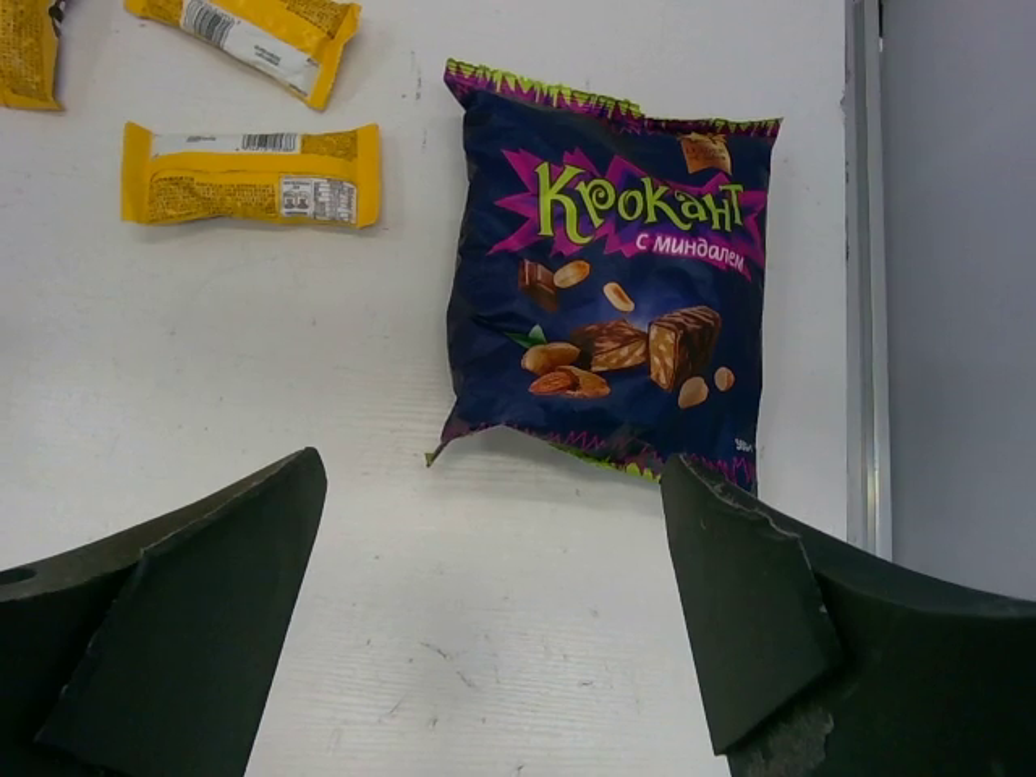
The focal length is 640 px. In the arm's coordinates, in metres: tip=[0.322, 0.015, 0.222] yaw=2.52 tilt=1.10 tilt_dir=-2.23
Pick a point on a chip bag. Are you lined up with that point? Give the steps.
Chip bag: pixel (606, 311)
Where the gripper would land, going straight down: (475, 504)
Error right in the picture ≈ 0.061 m
Error up in the picture ≈ 0.090 m
Picture right, in the arm's axes = (cos(yaw), sin(yaw)) = (cos(2.52), sin(2.52)) = (-0.813, 0.582)
Picture up, in the arm's axes = (-sin(yaw), cos(yaw)) = (-0.582, -0.813)
Move = error right × picture right + error up × picture up = 0.061 × (-0.813, 0.582) + 0.090 × (-0.582, -0.813) = (-0.102, -0.038) m
New position = tip + move = (0.322, 0.015) + (-0.102, -0.038) = (0.220, -0.023) m
Distance to move = √((-0.102)² + (-0.038)²) = 0.109 m
Lined up (within 0.02 m)? 0.109 ≥ 0.02, so no
